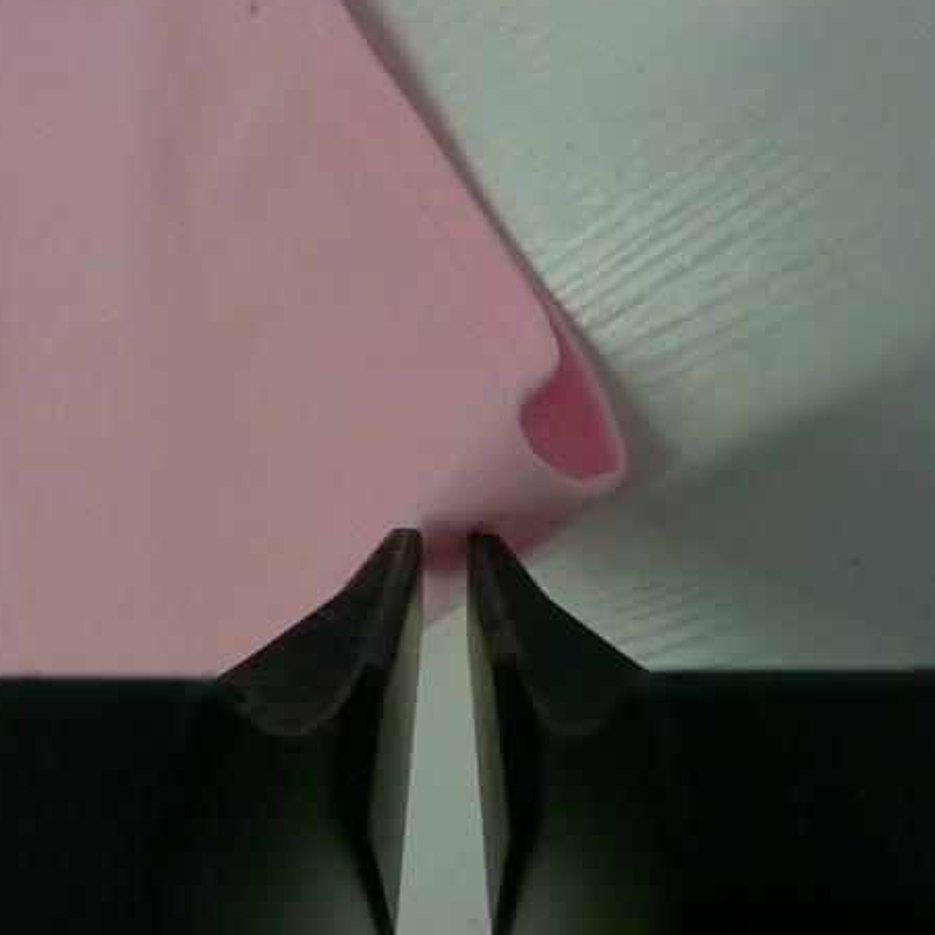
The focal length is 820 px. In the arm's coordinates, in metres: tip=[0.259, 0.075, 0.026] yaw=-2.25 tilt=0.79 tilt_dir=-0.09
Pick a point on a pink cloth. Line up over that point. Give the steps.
Pink cloth: pixel (162, 322)
Where the gripper would land: (491, 499)
Error right in the image ~ -0.092 m
Error up in the image ~ 0.033 m
Image right, in the arm's axes = (cos(yaw), sin(yaw)) = (cos(-2.25), sin(-2.25)) = (-0.628, -0.778)
Image up, in the arm's axes = (-sin(yaw), cos(yaw)) = (0.778, -0.628)
Move = error right * image right + error up * image up = -0.092 * (-0.628, -0.778) + 0.033 * (0.778, -0.628) = (0.083, 0.051) m
New position = tip + move = (0.259, 0.075) + (0.083, 0.051) = (0.342, 0.126) m
Distance to move = sqrt(0.083**2 + 0.051**2) = 0.097 m
Lined up before the move (within 0.02 m)? 0.097 >= 0.02, so no
